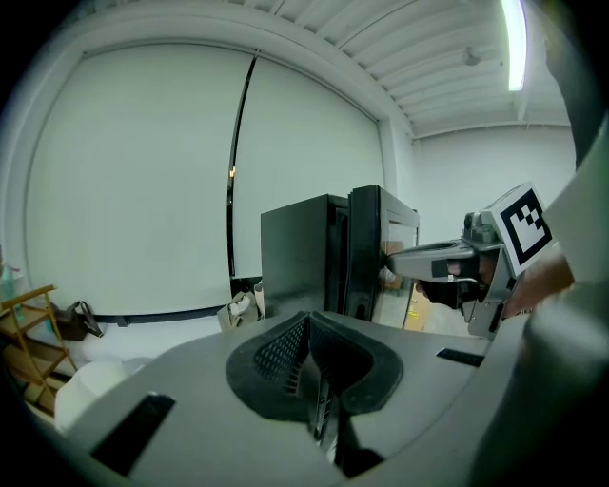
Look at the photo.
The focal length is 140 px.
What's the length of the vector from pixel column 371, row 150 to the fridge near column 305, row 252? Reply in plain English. The distance from pixel column 371, row 150 to the fridge near column 305, row 252 is 187.3 centimetres.
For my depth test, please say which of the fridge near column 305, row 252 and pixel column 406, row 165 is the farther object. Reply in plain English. Of the two, the fridge near column 305, row 252 and pixel column 406, row 165, the farther is pixel column 406, row 165.
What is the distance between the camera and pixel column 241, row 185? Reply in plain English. As far as I can tell, pixel column 241, row 185 is 85.0 centimetres from the camera.
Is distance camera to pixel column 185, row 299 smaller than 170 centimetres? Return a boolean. true
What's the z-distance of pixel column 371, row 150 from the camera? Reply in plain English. The distance between the lens and pixel column 371, row 150 is 150.0 centimetres.
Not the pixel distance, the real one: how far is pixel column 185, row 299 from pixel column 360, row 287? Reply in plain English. A string stretched from pixel column 185, row 299 to pixel column 360, row 287 would measure 100.7 centimetres.
